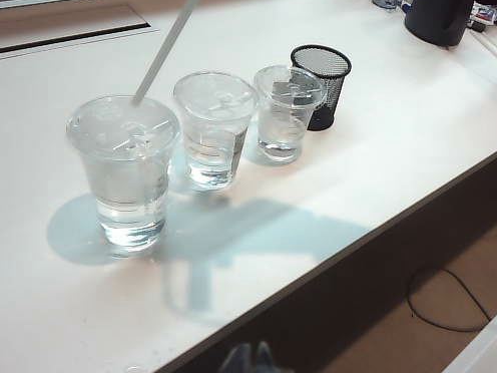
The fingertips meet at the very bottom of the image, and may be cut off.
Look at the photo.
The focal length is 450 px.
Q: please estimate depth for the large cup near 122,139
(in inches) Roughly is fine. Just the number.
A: 16
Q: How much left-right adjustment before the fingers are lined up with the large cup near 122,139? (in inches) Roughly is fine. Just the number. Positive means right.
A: -6
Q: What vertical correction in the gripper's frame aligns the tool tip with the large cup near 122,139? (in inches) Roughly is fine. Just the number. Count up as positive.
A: -3
